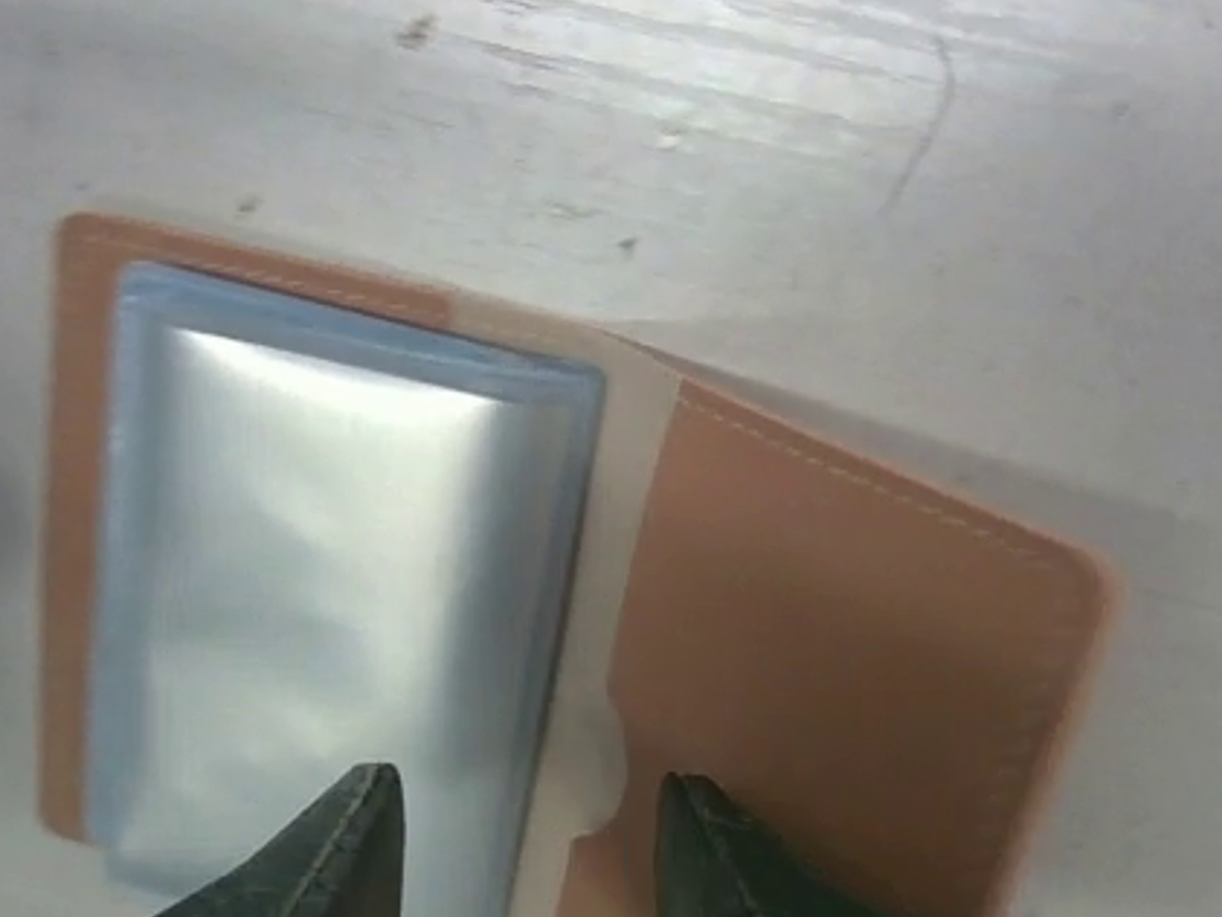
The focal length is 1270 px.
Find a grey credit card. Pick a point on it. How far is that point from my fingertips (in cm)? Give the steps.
Where the fingertips would meet: pixel (525, 797), depth ≈ 14.9 cm
Grey credit card: pixel (349, 454), depth ≈ 16.5 cm
Ahead = object depth - fingertip depth = 16.5 - 14.9 = 1.6 cm
Right of the fingertips ≈ -2.3 cm
Down from the fingertips ≈ -4.3 cm
Straight-line distance = √(ahead² + right² + down²) = √(1.6² + (-2.3)² + (-4.3)²) = 5.1 cm
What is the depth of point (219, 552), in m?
0.174
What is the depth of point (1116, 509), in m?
0.156
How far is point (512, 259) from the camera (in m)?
0.167
